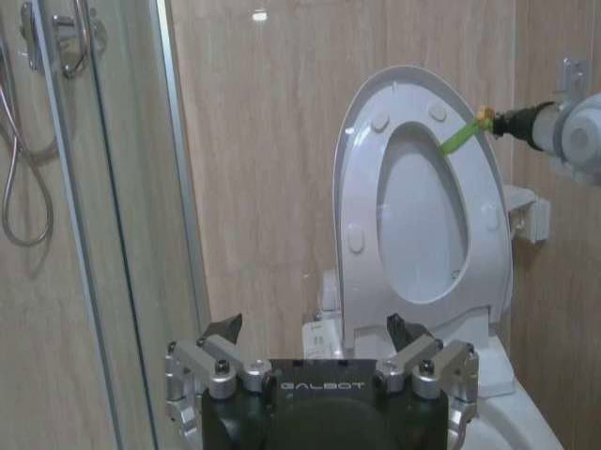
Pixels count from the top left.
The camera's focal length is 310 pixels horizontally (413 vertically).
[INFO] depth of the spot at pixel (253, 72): 93 centimetres.
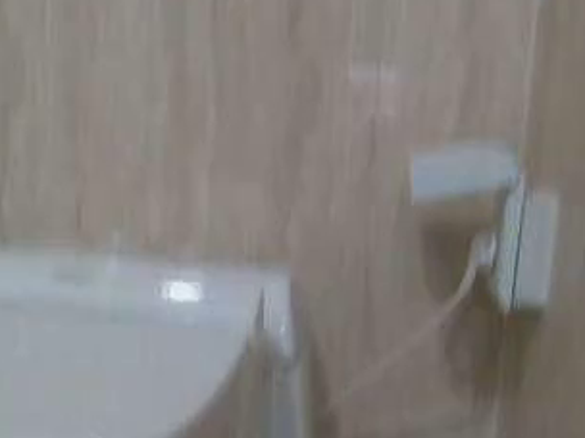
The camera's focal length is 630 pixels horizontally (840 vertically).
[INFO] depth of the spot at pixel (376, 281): 84 centimetres.
